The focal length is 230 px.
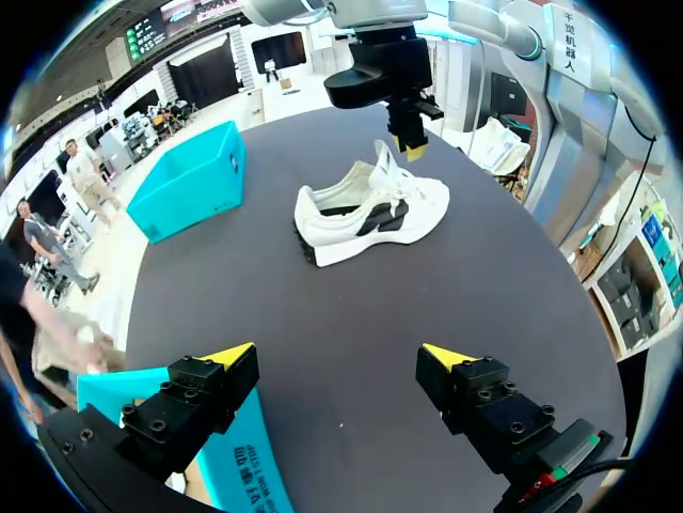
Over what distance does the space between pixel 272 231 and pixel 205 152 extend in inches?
21.25

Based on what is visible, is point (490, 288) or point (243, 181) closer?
point (490, 288)

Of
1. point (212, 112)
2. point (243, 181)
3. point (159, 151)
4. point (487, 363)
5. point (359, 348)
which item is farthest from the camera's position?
point (212, 112)

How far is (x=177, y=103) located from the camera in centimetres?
387.5

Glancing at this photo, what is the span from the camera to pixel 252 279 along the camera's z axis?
368 mm

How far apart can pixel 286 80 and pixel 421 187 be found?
670.4cm

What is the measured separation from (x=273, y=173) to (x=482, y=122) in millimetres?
1878

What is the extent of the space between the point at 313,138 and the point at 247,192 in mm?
319

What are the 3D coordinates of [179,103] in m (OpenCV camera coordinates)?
(-4.475, -4.441, 3.913)

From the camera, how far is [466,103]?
134.1cm

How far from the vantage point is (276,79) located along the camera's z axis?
16.076 feet

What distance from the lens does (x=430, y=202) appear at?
0.354 meters

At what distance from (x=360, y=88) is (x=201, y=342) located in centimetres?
40.9

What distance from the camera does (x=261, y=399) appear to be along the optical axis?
251mm

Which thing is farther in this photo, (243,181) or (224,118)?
(224,118)

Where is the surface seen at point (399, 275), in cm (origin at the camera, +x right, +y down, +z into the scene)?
(9.3, 2.1, 34.3)

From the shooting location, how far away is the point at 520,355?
23.5 cm

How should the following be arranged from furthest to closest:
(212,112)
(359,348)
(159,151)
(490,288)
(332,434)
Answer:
(212,112)
(159,151)
(490,288)
(359,348)
(332,434)

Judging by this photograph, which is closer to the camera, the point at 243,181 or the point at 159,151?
the point at 243,181

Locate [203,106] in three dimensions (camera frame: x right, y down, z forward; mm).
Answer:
(-4124, -4700, 4682)

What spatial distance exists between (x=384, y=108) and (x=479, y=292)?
915mm

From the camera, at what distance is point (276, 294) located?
346mm

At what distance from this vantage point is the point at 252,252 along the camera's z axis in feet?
1.323
